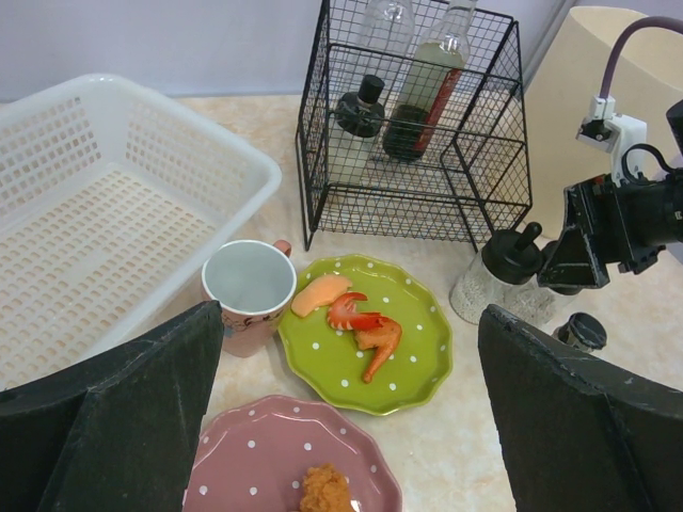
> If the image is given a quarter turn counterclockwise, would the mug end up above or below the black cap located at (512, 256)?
below
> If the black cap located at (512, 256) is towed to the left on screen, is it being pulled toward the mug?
yes
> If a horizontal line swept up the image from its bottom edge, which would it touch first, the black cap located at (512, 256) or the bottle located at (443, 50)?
the black cap
